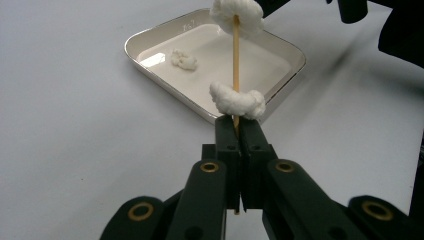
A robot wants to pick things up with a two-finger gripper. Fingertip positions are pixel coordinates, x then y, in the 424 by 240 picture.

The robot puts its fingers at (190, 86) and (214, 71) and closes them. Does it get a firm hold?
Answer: No

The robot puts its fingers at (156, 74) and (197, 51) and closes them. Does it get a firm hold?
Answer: Yes

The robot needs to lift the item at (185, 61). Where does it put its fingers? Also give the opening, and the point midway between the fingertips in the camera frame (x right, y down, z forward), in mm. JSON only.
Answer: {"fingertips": [[178, 81], [189, 50]], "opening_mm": 53, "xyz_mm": [-29, -57, 225]}

